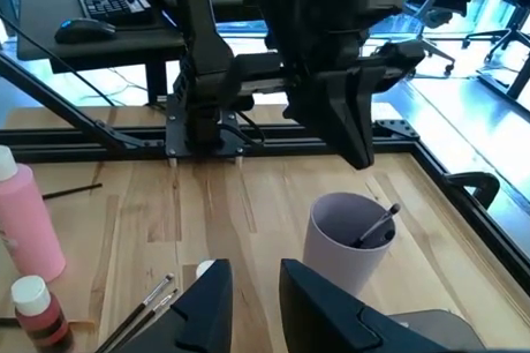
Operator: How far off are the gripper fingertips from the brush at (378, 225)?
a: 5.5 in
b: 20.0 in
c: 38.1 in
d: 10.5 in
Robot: d: 10.5 in
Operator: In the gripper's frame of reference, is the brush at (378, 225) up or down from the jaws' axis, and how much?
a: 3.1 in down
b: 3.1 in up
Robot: a: 3.1 in down
